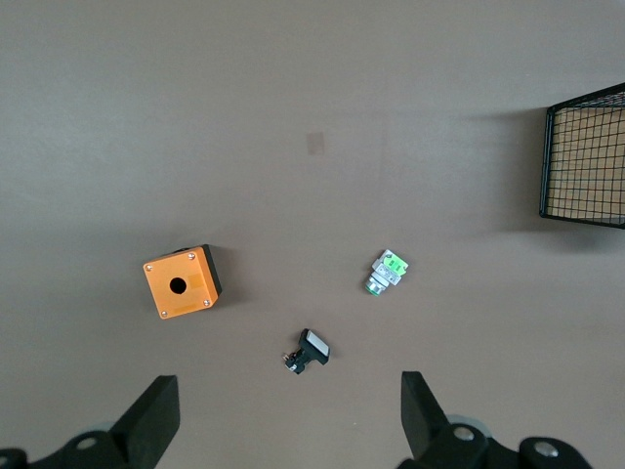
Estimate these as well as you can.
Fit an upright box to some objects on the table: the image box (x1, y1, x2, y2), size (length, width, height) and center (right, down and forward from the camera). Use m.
- orange box: [144, 244, 222, 320]; [0.080, 0.080, 0.064]; [-0.170, 0.058, 0.519] m
- black switch component: [283, 328, 330, 374]; [0.065, 0.051, 0.036]; [-0.010, 0.176, 0.554] m

